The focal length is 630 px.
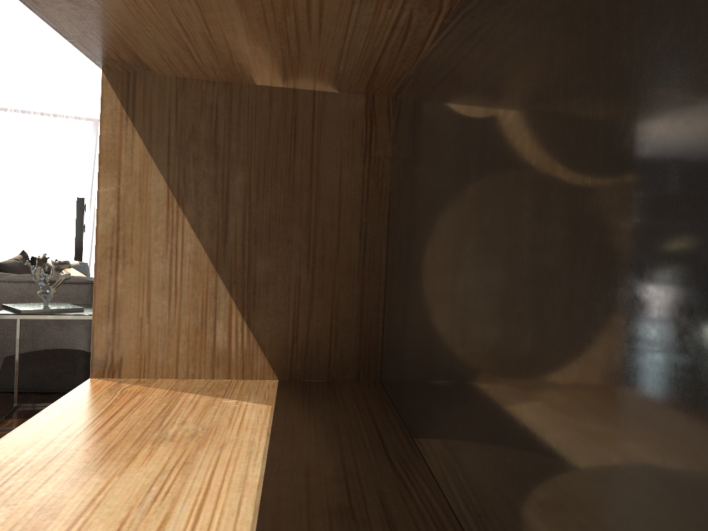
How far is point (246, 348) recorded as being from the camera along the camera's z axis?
622mm

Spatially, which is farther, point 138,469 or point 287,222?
point 287,222

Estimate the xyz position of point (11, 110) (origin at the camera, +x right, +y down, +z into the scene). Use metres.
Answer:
(-4.51, -2.06, 8.84)

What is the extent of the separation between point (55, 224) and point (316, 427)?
9.55m

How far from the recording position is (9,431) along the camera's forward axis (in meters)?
3.21

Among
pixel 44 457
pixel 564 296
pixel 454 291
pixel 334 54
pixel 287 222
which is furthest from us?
pixel 287 222

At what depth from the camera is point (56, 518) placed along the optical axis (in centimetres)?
32

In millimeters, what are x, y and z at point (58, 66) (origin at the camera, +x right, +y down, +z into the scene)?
(-2795, -1901, 6291)

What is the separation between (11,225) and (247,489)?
9.71 metres

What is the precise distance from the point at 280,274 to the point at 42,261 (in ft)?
10.3

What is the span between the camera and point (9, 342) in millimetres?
3789

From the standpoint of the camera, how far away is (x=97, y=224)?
605 mm

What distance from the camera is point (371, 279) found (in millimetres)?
629

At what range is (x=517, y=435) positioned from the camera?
238 millimetres

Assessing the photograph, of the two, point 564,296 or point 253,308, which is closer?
point 564,296

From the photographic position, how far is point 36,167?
29.5 ft

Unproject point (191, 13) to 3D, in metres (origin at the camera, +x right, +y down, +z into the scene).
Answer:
(-0.11, -0.17, 0.42)

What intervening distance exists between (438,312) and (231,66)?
30 cm

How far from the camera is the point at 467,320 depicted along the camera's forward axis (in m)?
0.32

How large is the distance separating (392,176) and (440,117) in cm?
21

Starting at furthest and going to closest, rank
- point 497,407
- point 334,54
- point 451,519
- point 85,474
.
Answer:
point 334,54 > point 85,474 > point 451,519 > point 497,407

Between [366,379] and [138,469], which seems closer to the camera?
[138,469]

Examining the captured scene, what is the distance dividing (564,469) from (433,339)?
0.20 meters
